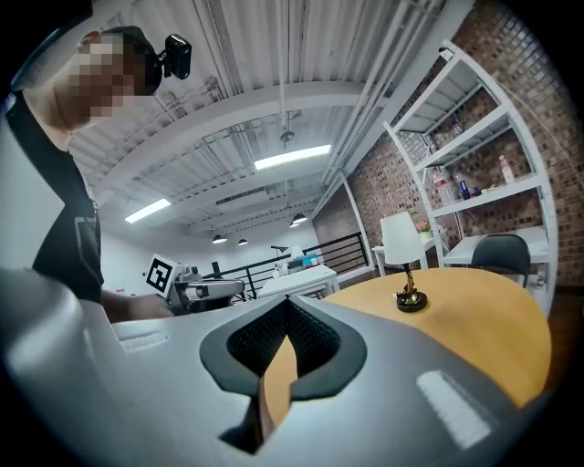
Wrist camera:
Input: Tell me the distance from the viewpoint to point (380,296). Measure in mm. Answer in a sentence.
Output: From the viewpoint of this photo, point (380,296) is 614mm away.
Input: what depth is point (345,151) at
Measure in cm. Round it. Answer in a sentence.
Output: From where the picture was taken, point (345,151) is about 250cm away.
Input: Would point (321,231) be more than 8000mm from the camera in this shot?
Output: no
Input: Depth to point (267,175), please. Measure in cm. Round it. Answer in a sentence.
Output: Point (267,175) lies at roughly 317cm from the camera.
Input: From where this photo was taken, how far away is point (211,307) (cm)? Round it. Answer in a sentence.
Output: In camera coordinates, point (211,307) has a depth of 24cm.
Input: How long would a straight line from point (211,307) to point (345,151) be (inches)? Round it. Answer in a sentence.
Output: Between point (211,307) and point (345,151), the distance is 123in.
